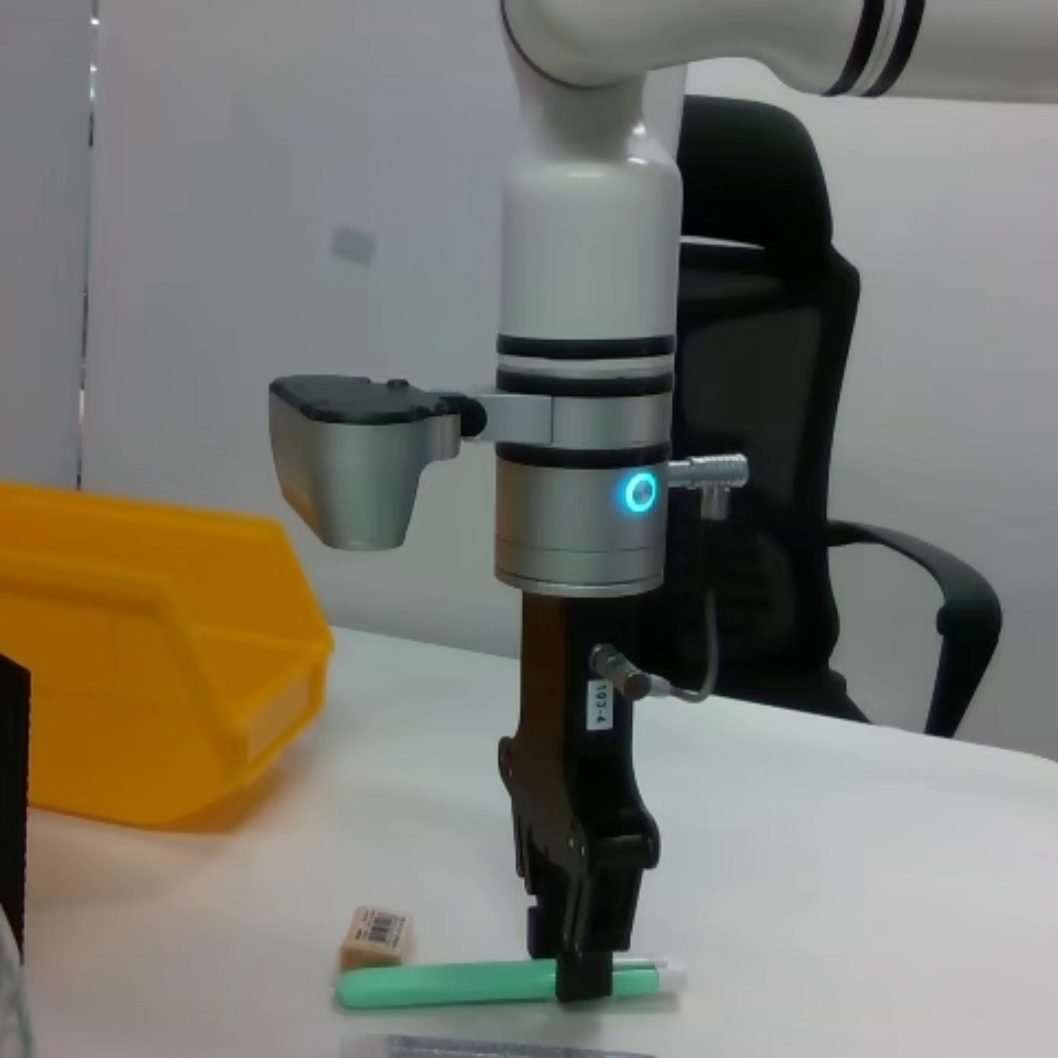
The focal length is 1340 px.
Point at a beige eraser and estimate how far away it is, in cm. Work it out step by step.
Position in the image: (378, 937)
Opposite edges: (344, 938), (411, 938)
Size in pixels = 411 - 344 = 67 px
Actual size ~ 2.4 cm
Distance from the camera = focal length * actual size / size in pixels = 1340 * 2.4 / 67 = 48.0 cm
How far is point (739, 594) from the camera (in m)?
1.86
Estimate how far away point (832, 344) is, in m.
1.86
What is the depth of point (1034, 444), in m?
2.29
